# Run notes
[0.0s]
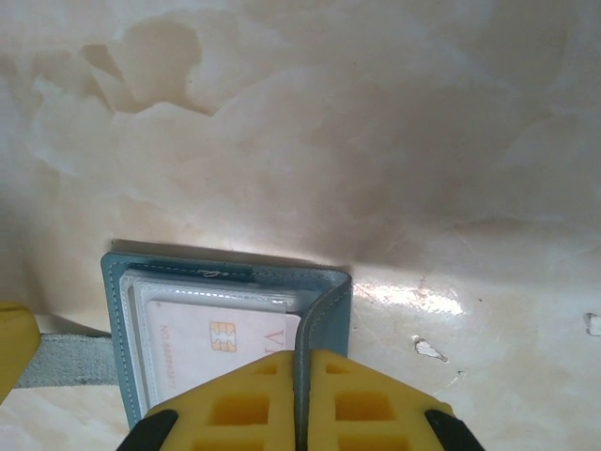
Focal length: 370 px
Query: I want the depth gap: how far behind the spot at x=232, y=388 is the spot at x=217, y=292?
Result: 5.6 centimeters
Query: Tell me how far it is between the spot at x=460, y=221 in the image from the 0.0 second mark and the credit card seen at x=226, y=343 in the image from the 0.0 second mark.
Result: 8.9 centimeters
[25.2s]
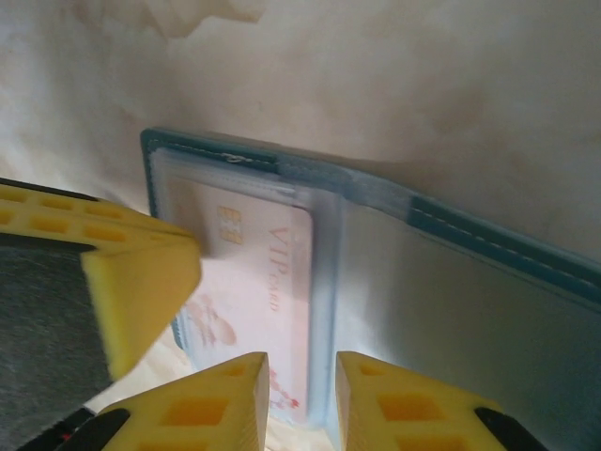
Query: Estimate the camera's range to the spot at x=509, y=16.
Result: 6.9 centimeters
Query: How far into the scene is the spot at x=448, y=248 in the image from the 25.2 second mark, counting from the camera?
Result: 9.2 centimeters
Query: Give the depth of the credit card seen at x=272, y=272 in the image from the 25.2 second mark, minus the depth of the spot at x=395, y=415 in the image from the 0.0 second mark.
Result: 5.1 centimeters
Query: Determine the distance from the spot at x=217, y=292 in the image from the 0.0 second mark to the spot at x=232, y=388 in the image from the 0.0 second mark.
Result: 5.9 centimeters
